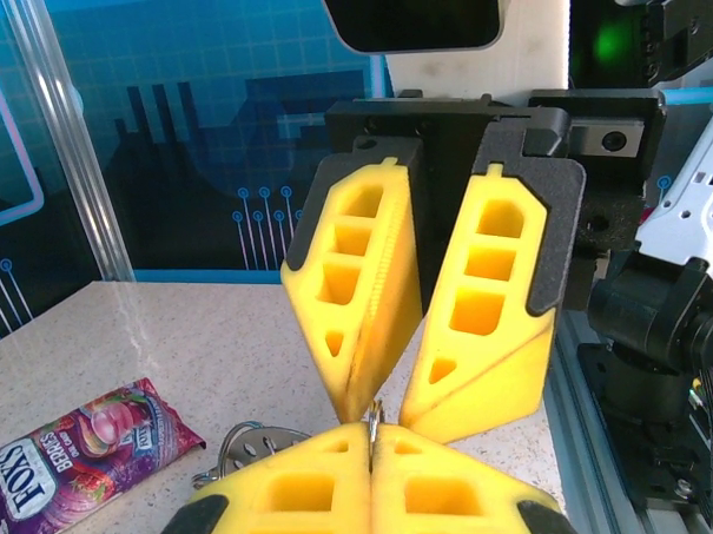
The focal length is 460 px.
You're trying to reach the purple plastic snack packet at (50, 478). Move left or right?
left
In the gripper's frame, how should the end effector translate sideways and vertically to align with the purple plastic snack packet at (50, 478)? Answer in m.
left 0.256 and down 0.230
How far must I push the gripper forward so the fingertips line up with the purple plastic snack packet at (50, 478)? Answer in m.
0.179
